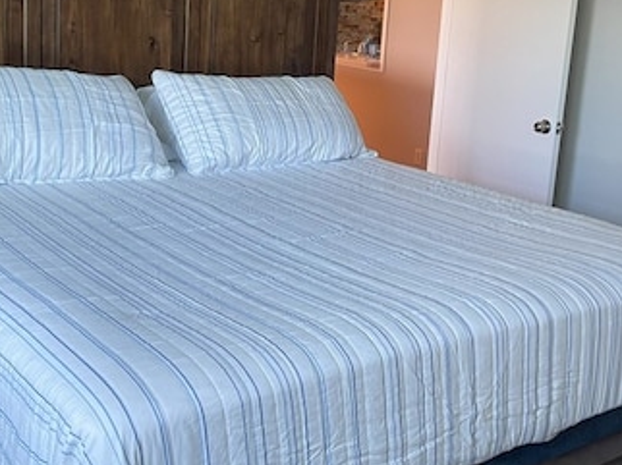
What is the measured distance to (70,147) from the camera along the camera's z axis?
2831 millimetres

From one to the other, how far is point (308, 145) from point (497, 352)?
1.58m

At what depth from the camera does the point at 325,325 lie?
1787mm

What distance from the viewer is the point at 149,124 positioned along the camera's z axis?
10.2 ft

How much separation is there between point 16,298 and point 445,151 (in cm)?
303

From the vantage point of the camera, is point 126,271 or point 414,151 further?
point 414,151

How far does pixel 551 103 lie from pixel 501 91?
1.00 feet

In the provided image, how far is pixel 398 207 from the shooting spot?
2.79 metres

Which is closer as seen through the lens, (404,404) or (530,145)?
(404,404)

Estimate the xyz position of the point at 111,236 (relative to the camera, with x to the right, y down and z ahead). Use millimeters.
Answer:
(-502, 8, 2290)

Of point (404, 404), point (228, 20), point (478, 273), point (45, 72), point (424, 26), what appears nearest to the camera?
point (404, 404)

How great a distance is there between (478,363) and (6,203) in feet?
4.57

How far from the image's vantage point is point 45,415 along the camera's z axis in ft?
5.03

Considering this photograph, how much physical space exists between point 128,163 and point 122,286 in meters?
1.06

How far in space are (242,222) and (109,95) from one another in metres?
0.82

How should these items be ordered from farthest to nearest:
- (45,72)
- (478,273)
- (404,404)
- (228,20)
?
1. (228,20)
2. (45,72)
3. (478,273)
4. (404,404)

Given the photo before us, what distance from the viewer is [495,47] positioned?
4.20 metres

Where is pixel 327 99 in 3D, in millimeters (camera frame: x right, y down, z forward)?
(65, -523, 3505)

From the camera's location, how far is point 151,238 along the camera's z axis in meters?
2.30

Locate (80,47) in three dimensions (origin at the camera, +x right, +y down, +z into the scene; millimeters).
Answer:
(-841, -678, 3276)

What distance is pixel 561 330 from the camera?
2.01m

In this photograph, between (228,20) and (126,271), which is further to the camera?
(228,20)

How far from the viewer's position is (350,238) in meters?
2.41
